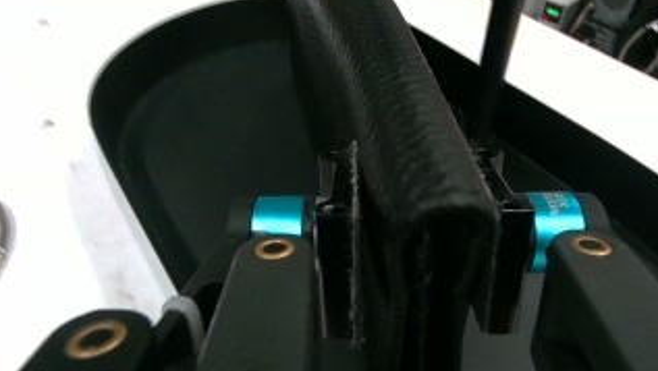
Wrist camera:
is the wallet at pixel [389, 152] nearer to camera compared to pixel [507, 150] Yep
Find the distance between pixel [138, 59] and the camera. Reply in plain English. Maybe 0.236 meters.
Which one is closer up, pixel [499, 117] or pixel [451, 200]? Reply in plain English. pixel [451, 200]
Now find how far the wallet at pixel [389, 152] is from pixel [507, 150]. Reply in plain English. Close to 0.138 meters.
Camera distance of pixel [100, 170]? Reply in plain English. About 0.213 meters.
